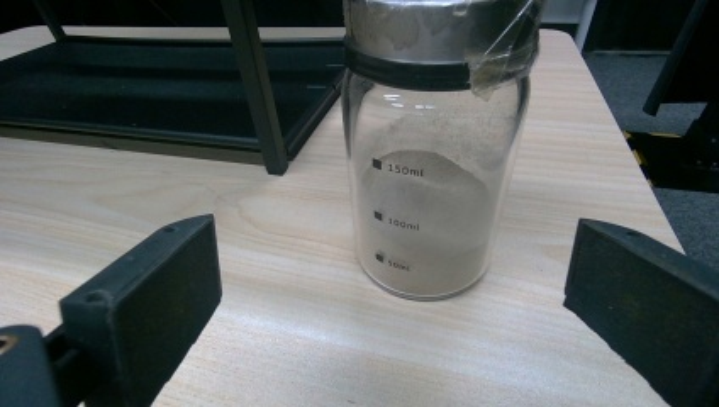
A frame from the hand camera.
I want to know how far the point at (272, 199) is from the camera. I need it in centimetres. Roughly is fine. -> 26
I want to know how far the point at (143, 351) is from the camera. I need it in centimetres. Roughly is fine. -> 6
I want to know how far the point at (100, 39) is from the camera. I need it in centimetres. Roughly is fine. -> 53
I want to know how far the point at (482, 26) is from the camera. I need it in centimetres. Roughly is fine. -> 11
